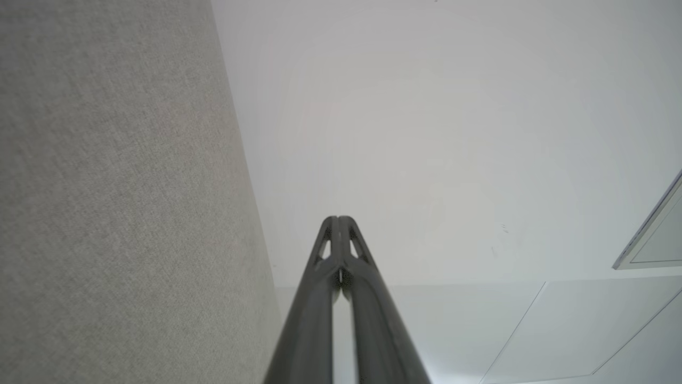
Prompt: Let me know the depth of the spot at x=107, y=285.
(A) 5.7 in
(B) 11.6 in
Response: A

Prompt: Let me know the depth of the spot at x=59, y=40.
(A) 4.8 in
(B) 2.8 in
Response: A

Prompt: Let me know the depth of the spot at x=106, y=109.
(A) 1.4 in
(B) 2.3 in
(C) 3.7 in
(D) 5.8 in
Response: D

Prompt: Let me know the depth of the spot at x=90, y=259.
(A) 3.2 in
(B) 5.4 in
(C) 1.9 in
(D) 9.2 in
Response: B

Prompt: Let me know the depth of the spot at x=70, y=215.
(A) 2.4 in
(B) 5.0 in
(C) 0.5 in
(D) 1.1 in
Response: B

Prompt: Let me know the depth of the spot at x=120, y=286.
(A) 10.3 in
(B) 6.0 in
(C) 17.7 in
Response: B

